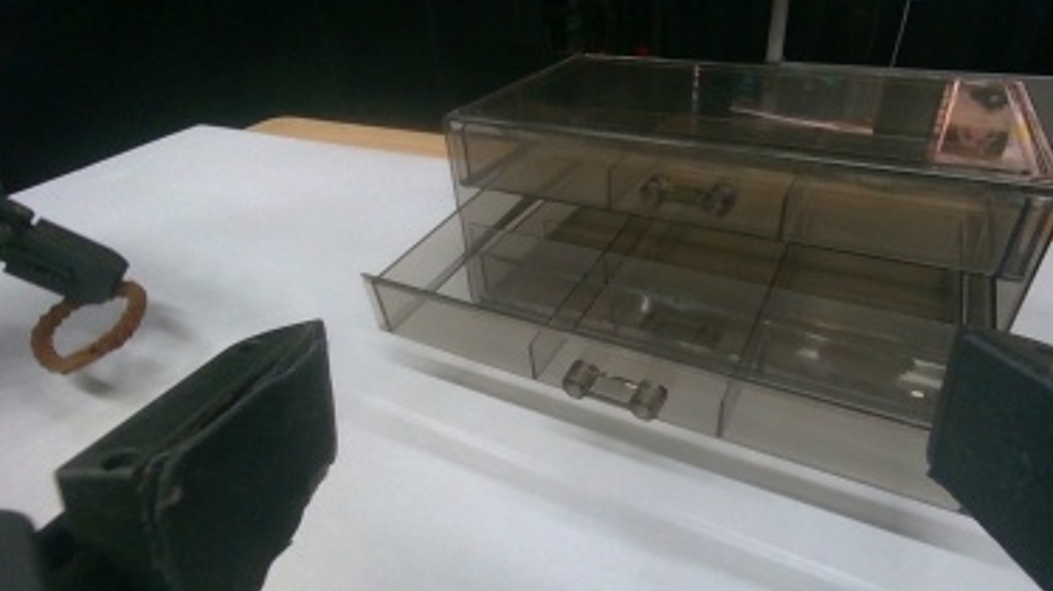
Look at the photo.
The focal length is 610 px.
estimated width of the organizer at column 724, row 246 = 23 centimetres
